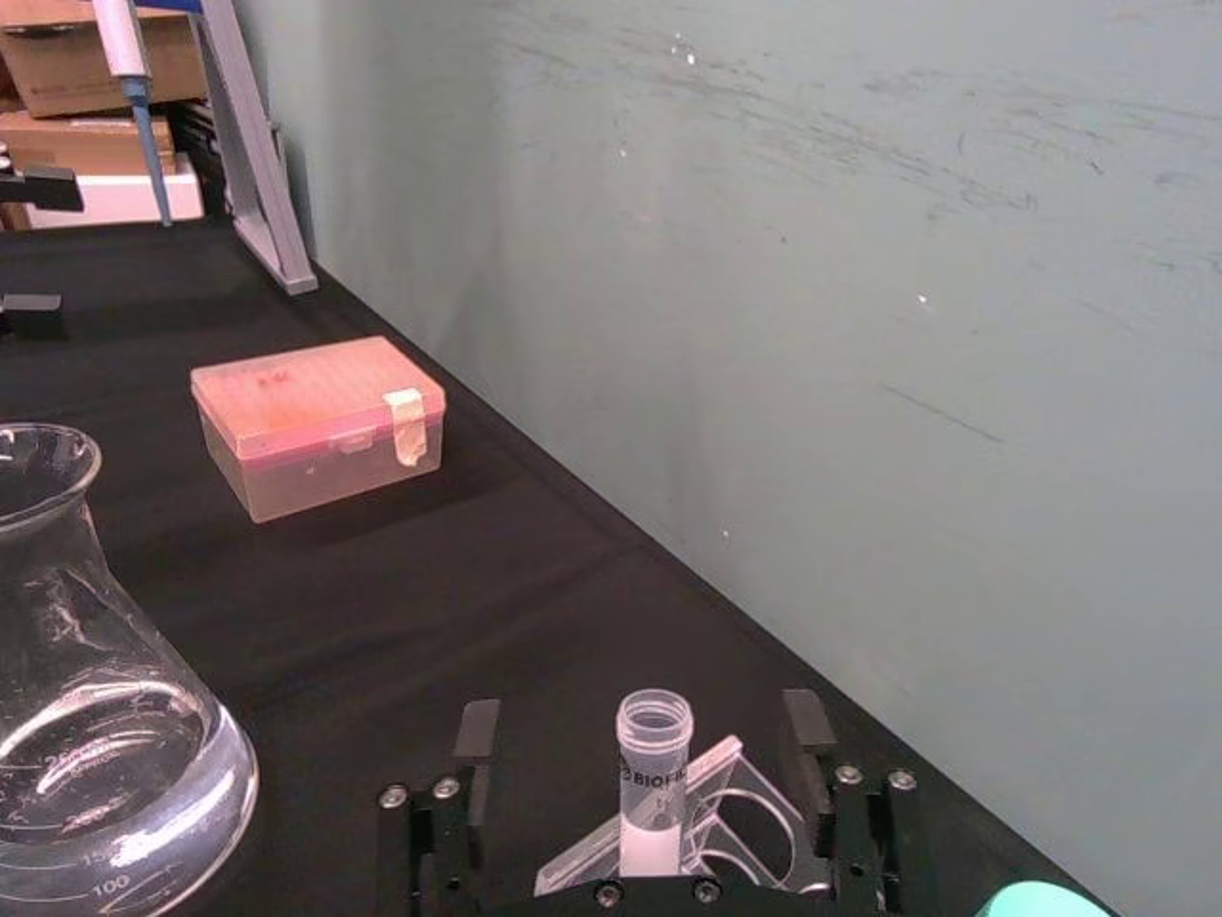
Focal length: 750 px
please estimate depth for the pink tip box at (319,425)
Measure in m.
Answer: 0.384 meters
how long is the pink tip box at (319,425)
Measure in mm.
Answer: 128 millimeters
